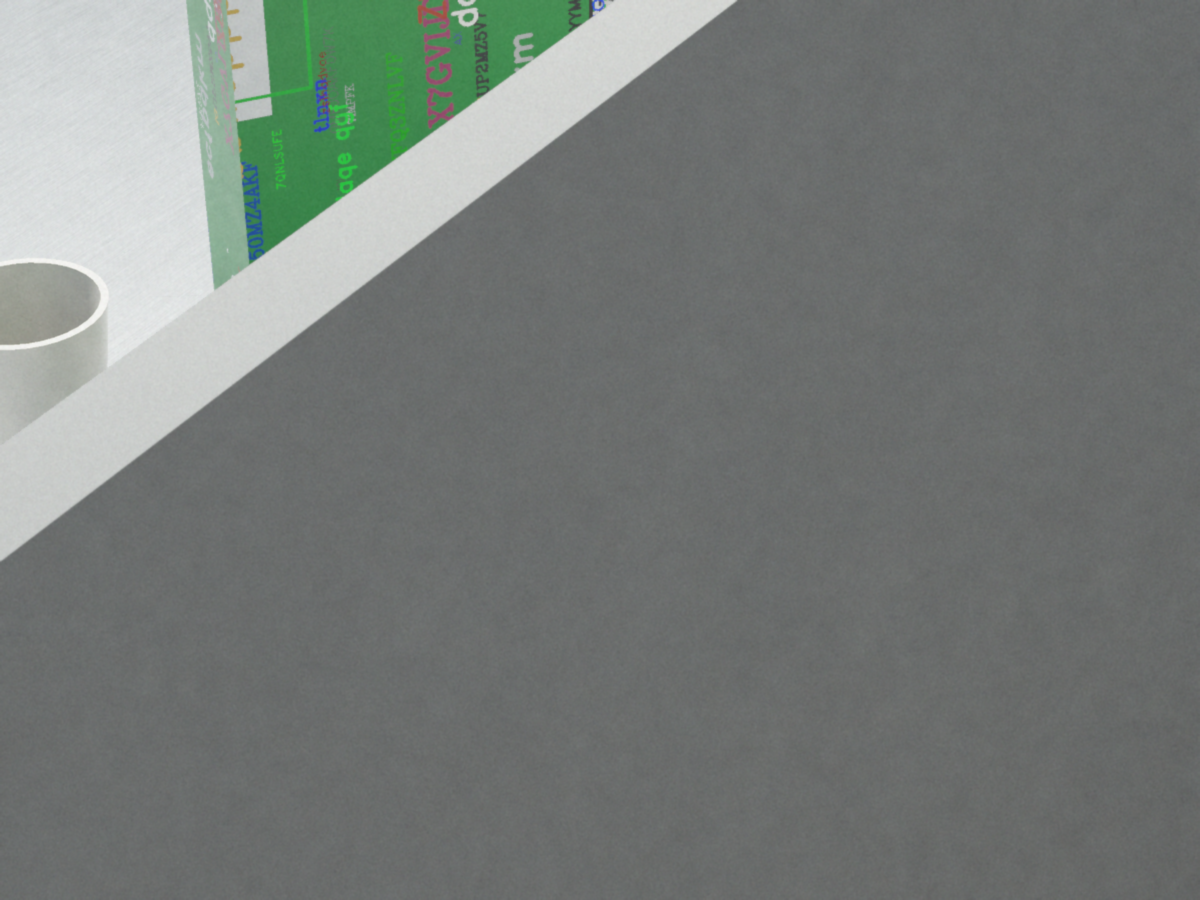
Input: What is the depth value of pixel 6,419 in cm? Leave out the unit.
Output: 125.1
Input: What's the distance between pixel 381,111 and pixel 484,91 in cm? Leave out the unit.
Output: 3.5
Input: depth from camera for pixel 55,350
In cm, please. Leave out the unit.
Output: 123.4
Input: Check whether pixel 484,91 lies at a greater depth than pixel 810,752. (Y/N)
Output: Y.
